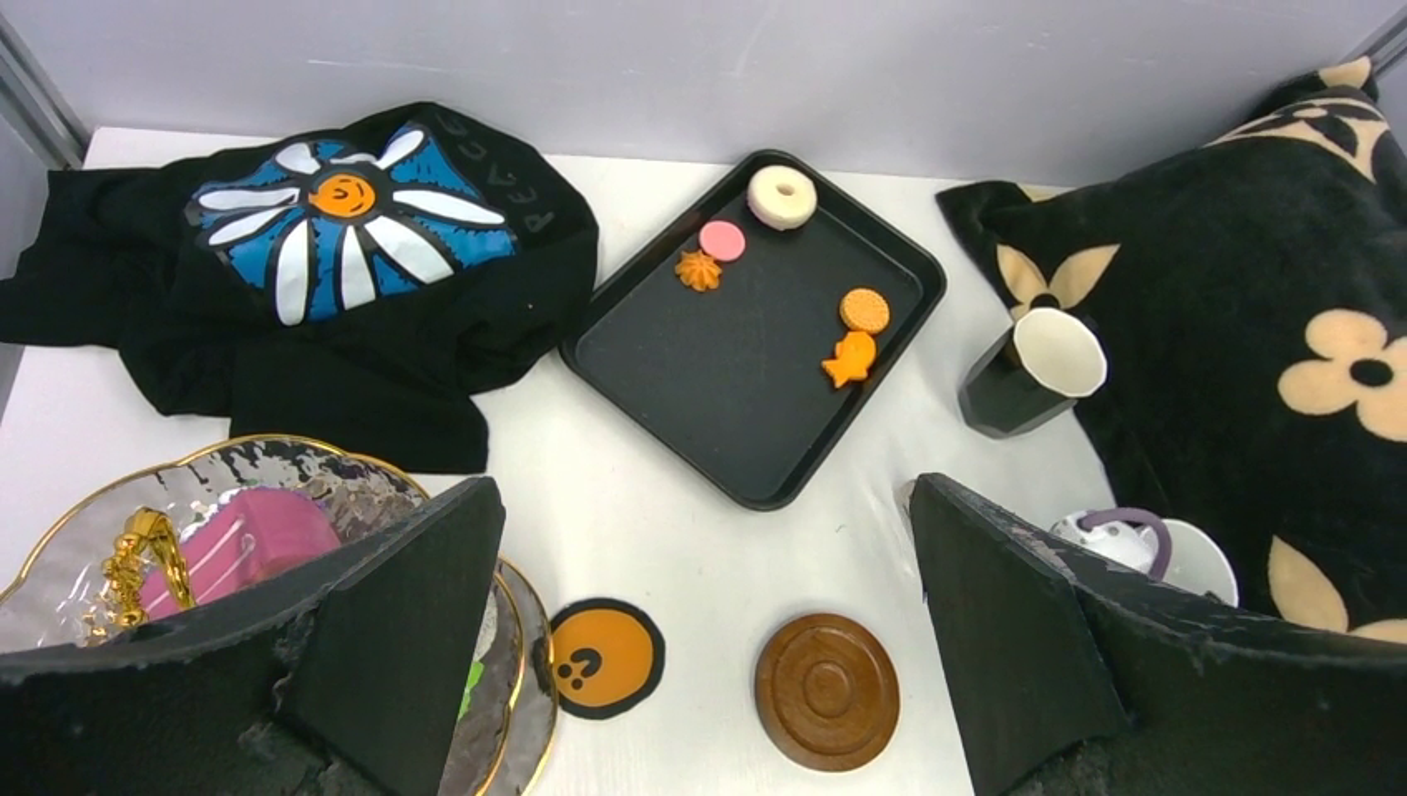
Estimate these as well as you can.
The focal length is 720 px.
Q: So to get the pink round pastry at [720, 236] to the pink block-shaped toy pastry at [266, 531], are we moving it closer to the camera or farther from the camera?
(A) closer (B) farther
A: A
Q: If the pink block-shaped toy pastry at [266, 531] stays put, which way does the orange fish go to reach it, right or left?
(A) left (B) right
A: A
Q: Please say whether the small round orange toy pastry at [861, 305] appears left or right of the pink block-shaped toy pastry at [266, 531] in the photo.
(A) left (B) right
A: B
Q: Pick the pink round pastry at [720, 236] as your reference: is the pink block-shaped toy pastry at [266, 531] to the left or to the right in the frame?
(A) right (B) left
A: B
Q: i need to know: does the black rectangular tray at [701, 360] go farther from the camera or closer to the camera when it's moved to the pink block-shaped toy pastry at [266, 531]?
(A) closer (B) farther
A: A
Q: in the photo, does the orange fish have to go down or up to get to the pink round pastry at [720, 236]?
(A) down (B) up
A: B
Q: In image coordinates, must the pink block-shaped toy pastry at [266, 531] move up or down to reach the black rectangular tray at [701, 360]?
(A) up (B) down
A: A
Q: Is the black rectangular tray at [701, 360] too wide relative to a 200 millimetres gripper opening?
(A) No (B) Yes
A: B
